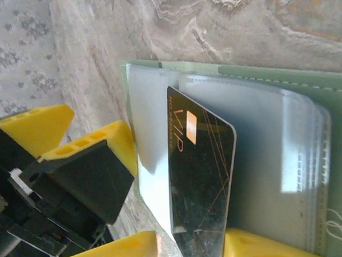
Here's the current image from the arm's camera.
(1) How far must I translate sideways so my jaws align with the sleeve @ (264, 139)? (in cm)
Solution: right 2.3
